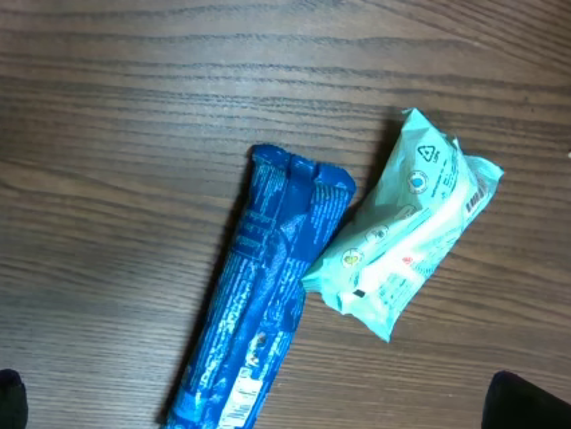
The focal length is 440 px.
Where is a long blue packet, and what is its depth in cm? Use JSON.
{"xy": [302, 188], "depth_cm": 23.6}
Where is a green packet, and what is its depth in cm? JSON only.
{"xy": [373, 268], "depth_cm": 24.7}
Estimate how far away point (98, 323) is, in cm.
25.6
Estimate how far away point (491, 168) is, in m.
0.258
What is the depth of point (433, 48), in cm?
25.1
